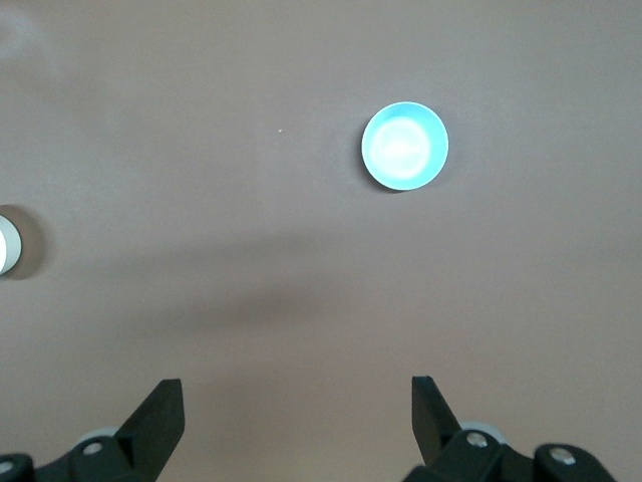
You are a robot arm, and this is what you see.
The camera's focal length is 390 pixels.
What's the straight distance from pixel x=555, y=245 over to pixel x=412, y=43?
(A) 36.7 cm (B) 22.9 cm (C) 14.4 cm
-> A
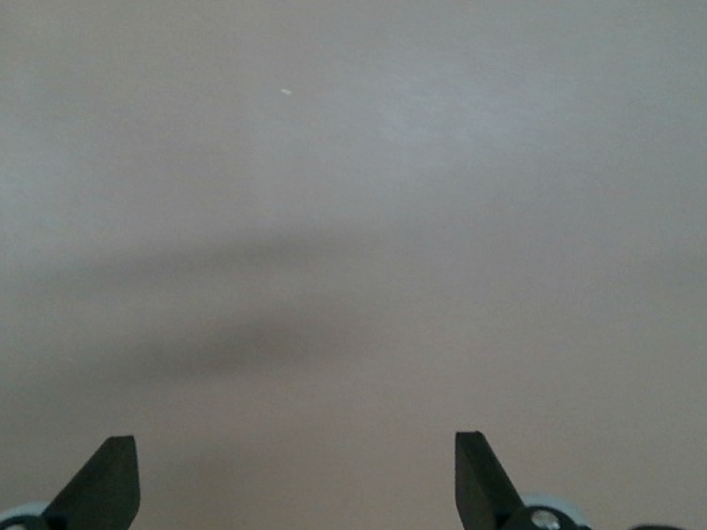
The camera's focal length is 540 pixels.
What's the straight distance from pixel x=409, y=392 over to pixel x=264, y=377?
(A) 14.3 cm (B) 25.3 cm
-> A
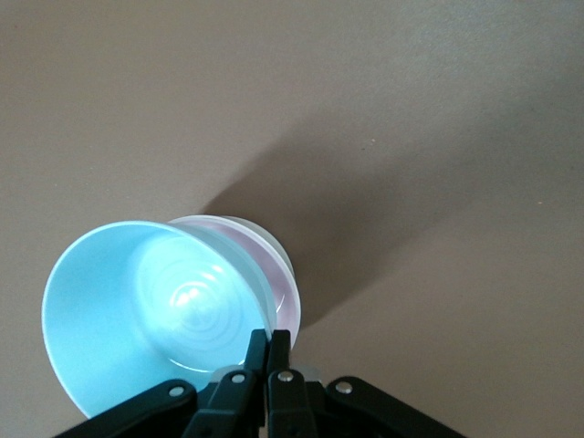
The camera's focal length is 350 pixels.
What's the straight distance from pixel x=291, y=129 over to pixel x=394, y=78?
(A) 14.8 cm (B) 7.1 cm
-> B
